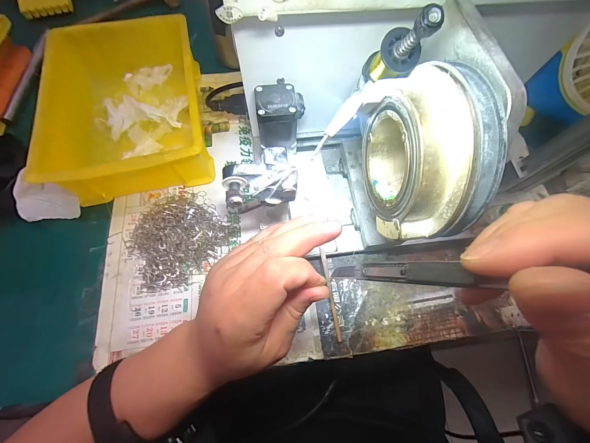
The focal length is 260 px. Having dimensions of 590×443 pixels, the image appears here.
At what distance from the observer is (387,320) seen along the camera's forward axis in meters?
0.28

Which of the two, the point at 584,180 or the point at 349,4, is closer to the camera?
the point at 349,4

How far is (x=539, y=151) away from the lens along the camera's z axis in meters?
0.27

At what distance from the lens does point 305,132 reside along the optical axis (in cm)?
35.5

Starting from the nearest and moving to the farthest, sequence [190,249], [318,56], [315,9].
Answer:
[315,9] → [318,56] → [190,249]

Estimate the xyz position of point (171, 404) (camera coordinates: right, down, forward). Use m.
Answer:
(-0.093, 0.138, 0.192)

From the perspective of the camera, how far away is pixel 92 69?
1.202ft

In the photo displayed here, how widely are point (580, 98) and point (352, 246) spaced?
1.129 feet

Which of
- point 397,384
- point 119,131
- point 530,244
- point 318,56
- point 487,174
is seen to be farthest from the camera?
point 397,384

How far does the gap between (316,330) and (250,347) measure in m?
0.14

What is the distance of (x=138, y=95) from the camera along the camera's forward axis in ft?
1.16

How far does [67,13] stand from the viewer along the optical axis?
0.46 meters

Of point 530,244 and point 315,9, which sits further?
point 315,9

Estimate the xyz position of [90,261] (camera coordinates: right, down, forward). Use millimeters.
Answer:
(-242, 47, 302)

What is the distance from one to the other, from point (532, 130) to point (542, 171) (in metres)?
0.17

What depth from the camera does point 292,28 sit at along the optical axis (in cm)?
22.6

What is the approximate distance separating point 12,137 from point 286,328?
0.47m

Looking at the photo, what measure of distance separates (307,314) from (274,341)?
0.12 metres

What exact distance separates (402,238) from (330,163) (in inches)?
7.06

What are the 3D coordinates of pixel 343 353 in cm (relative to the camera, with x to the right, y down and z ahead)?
(5.2, 14.1, 27.3)

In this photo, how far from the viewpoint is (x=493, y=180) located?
144 millimetres

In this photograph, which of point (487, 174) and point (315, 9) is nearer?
point (487, 174)

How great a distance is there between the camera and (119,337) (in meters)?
0.27
